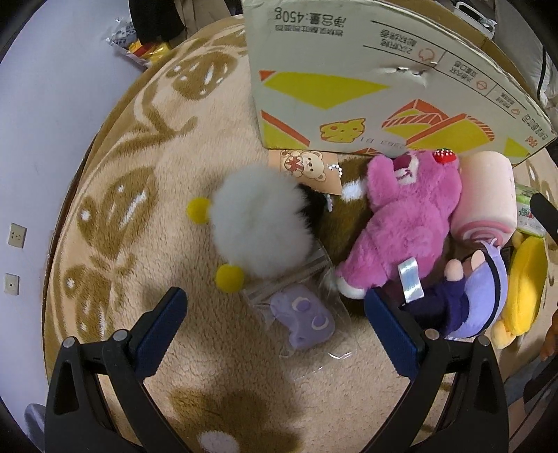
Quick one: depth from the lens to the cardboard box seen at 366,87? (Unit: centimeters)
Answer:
approx. 7.9 centimeters
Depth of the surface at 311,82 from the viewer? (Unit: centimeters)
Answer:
approx. 8.2 centimeters
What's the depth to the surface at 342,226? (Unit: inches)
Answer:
approx. 5.3 inches
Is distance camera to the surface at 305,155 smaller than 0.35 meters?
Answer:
yes
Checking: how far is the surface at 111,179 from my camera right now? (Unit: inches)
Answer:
approx. 6.6 inches
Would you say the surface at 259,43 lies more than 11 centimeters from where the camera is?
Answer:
no
